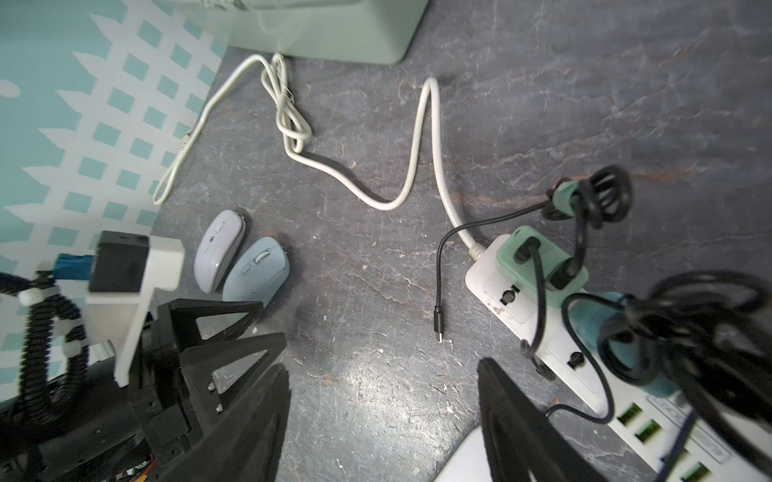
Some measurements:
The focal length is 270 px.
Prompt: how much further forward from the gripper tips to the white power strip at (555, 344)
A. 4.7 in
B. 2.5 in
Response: B. 2.5 in

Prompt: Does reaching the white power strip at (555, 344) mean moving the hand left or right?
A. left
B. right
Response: B. right

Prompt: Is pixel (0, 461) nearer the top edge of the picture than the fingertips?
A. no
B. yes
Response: A. no

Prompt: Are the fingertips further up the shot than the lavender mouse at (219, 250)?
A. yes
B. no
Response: B. no

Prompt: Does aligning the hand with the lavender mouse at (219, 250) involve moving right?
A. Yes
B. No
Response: B. No

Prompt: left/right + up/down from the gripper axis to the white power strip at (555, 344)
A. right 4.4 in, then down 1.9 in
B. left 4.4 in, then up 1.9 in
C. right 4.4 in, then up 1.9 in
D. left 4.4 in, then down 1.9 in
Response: A. right 4.4 in, then down 1.9 in

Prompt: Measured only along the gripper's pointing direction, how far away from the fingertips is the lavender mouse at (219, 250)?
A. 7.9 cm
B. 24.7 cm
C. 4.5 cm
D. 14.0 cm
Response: B. 24.7 cm

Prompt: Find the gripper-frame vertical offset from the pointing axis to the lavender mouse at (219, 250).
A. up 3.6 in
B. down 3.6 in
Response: B. down 3.6 in

